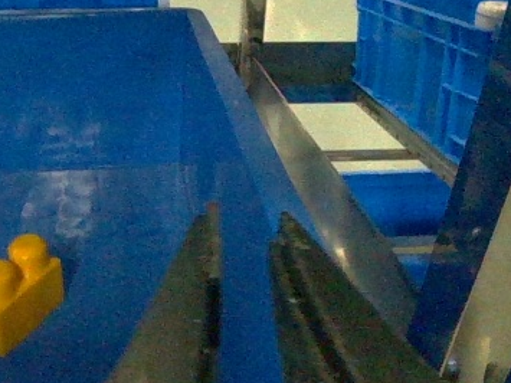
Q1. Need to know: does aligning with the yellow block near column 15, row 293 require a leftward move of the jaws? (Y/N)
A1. Y

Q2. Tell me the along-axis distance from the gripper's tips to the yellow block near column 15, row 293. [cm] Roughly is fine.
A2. 19 centimetres

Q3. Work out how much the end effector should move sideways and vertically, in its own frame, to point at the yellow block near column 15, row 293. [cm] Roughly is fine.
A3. left by 12 centimetres, down by 23 centimetres

